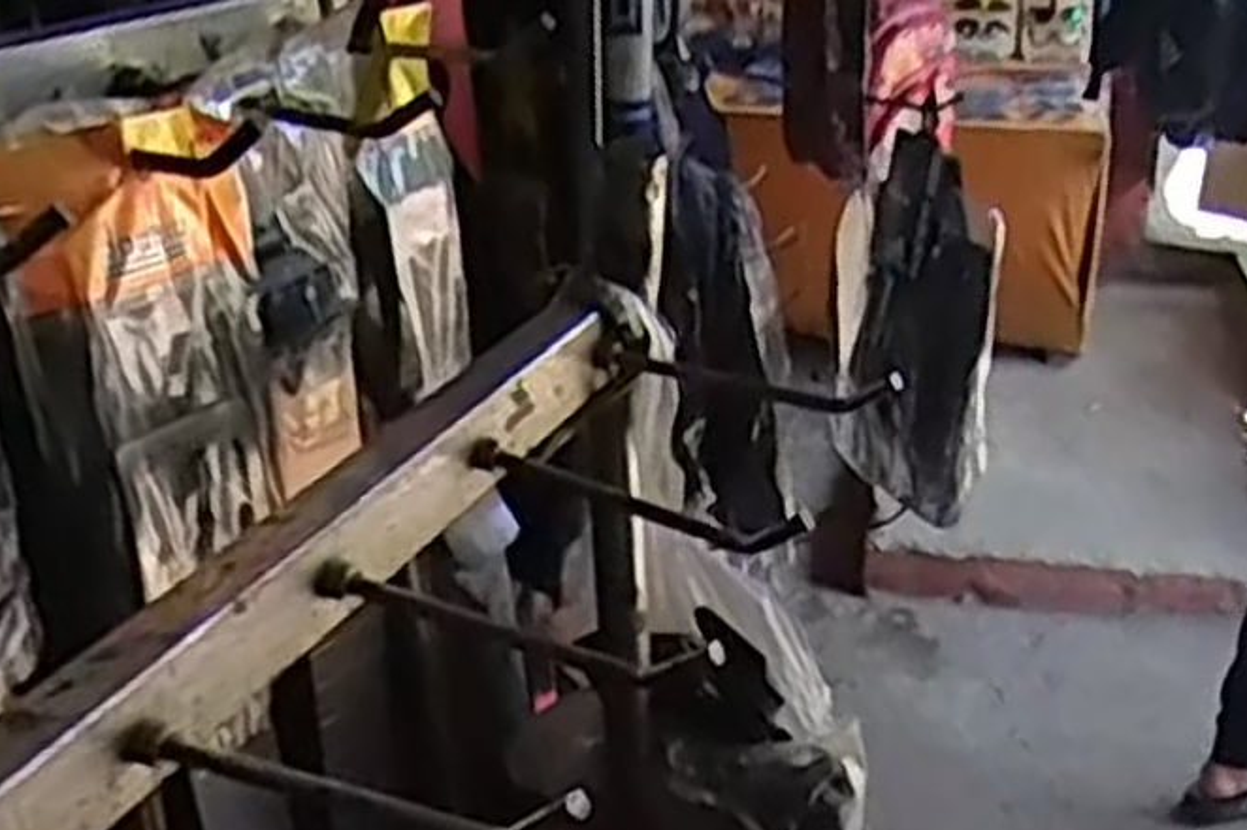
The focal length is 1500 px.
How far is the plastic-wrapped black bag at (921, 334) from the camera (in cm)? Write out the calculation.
Opposite edges: (931, 136), (902, 508)
True size ≈ 19.9 cm
Apparent size = √((931 - 902)² + (508 - 136)²) = 373 px
Distance = focal length · true size / apparent size = 1500 · 19.9 / 373 = 80.0 cm
